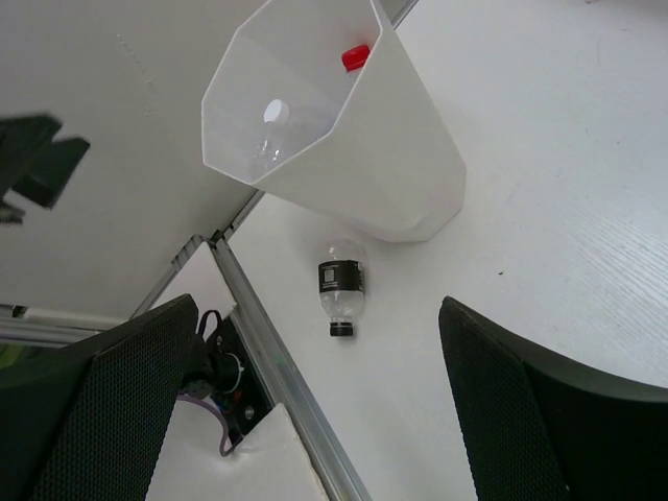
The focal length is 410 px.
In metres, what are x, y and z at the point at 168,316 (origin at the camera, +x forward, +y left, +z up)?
(0.125, 0.051, -0.018)

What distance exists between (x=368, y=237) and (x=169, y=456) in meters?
0.548

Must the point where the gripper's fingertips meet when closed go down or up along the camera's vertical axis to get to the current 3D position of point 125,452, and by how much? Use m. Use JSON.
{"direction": "down", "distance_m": 0.032}

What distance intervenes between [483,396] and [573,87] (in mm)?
523

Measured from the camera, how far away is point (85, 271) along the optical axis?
795 mm

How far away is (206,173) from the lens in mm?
789

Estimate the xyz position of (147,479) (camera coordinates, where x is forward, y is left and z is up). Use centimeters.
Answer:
(11.3, 5.2, -6.2)

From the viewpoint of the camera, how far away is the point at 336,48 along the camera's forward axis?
1.496 ft

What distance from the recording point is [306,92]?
487 millimetres

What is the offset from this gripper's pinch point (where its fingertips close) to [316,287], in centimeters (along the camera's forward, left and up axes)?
(50.3, 2.2, -3.2)

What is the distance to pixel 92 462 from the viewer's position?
0.282 ft

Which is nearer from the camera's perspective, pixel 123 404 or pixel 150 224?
pixel 123 404

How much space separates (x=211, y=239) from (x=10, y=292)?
376mm

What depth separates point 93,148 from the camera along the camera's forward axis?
0.646 m

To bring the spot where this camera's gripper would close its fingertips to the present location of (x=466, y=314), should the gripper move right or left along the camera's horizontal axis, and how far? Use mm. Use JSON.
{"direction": "right", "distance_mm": 46}

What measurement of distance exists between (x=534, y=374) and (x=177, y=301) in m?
0.108

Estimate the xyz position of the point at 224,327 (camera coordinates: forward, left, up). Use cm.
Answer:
(74.7, 20.0, -12.9)

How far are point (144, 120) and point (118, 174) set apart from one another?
0.109 metres

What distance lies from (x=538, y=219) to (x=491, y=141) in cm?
13.0

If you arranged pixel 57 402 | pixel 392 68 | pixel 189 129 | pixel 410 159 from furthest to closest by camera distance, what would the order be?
pixel 189 129
pixel 410 159
pixel 392 68
pixel 57 402

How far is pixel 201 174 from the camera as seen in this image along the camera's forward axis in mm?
783

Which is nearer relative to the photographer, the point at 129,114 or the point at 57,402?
the point at 57,402

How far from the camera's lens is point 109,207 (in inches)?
28.67

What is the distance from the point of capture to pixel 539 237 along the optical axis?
0.474 metres

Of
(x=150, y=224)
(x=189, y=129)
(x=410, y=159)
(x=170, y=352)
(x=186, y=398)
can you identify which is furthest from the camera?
(x=150, y=224)

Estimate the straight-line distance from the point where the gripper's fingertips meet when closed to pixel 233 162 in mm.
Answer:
309

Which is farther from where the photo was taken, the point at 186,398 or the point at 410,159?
the point at 186,398
